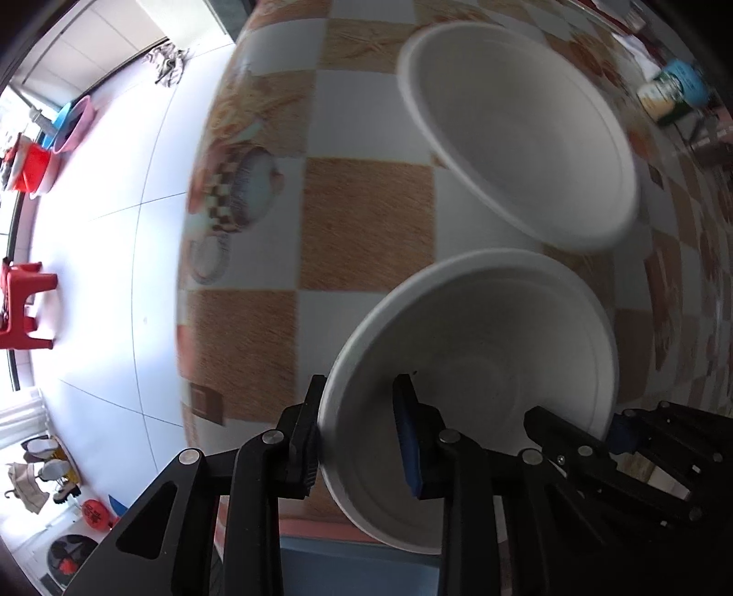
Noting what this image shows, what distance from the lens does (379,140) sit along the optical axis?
12.4 centimetres

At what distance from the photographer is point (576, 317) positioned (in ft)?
0.308

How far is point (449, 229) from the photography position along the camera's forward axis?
12.5 cm

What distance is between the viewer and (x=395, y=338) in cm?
10.1

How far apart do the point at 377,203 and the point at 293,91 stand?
89 mm

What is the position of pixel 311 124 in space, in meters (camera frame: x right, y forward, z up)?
(-0.026, 0.123, 0.099)

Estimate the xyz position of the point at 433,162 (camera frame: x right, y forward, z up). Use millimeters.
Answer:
(37, 125, 75)

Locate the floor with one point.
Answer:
(100, 229)

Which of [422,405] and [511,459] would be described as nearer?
[511,459]

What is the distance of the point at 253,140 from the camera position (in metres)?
0.123

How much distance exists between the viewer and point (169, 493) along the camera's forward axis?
0.053 metres

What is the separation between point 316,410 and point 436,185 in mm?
114

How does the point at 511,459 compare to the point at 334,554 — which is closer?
the point at 511,459

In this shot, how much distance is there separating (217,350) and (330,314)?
61 mm

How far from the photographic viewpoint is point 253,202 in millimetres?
125

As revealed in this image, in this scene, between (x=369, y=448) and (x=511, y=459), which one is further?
(x=369, y=448)

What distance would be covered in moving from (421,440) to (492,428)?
74 mm

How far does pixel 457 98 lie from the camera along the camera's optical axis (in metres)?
0.109
